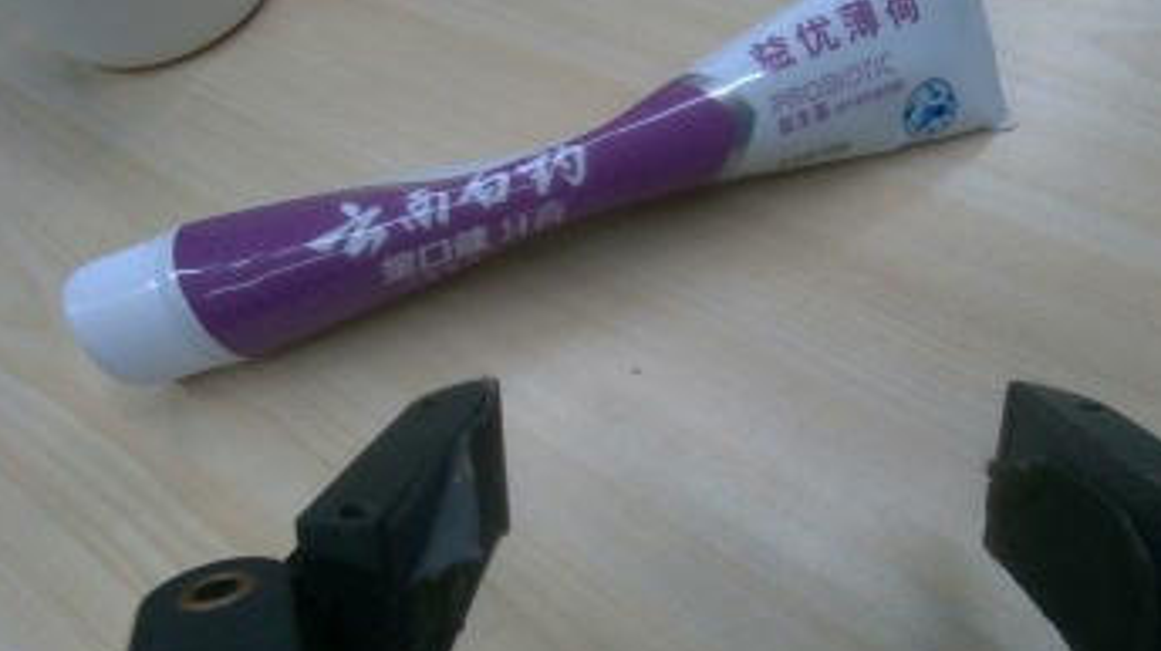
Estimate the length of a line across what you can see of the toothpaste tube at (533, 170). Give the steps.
Physical size ≈ 19.5 cm
Edges: (69, 313), (985, 31)
Apparent size = √((985 − 69)² + (313 − 31)²) = 958 px
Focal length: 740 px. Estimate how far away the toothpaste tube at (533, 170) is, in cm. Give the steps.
Distance from the camera = focal length × physical size / apparent size = 740 × 19.5 / 958 = 15.1 cm
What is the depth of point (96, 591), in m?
0.142
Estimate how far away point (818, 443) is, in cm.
13.7
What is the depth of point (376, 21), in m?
0.221
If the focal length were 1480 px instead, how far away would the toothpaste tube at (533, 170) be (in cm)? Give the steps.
Distance from the camera = focal length × physical size / apparent size = 1480 × 19.5 / 958 = 30.1 cm
